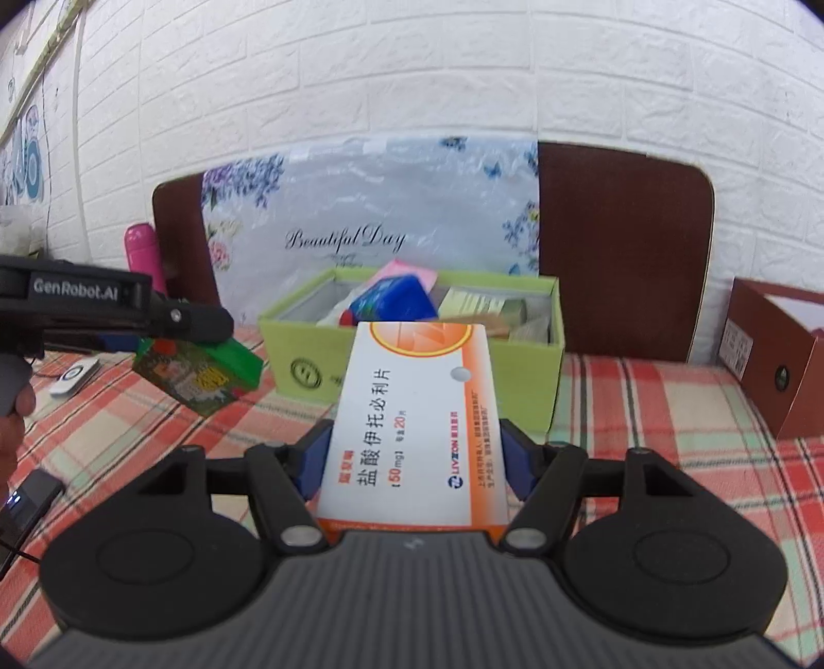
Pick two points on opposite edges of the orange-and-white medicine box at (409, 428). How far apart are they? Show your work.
Real size: about 5.9 cm
Endpoints: (334, 425), (499, 432)
Size in the image = sqrt((499 - 334)^2 + (432 - 425)^2) = 165 px
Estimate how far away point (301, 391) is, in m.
0.372
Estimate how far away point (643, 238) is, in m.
0.357
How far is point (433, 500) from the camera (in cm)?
11.0
